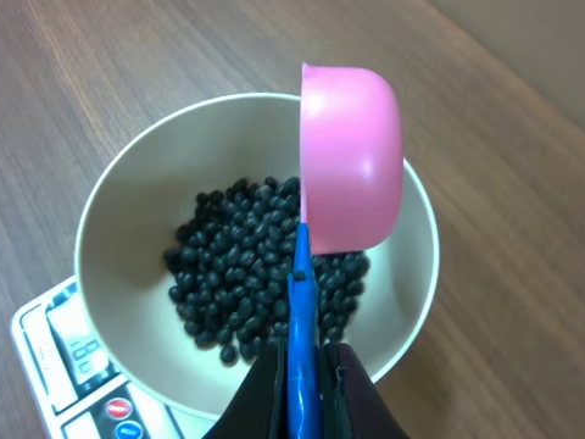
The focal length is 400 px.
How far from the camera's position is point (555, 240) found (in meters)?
0.301

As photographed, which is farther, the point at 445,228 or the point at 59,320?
the point at 445,228

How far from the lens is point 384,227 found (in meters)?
0.139

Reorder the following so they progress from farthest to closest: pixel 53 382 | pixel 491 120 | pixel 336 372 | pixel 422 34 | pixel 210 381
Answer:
pixel 422 34
pixel 491 120
pixel 53 382
pixel 210 381
pixel 336 372

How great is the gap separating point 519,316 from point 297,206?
0.179 metres

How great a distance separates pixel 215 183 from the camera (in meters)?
0.256

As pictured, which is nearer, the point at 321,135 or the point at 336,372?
the point at 336,372

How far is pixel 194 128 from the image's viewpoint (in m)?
0.226

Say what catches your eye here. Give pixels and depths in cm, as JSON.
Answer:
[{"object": "bowl", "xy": [107, 209], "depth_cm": 20.0}]

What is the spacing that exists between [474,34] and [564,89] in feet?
0.359

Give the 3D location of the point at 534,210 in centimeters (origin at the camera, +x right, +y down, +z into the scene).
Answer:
(19.9, -0.8, 31.3)

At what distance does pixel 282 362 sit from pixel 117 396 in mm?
190

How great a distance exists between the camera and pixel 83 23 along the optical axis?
40.0 cm

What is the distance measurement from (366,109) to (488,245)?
0.217m

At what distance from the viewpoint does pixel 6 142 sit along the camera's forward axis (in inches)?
13.07

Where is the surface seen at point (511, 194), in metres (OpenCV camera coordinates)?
(0.183, -0.021, 0.320)

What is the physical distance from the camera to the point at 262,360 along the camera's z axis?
8.2 cm

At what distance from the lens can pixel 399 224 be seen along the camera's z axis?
0.704ft
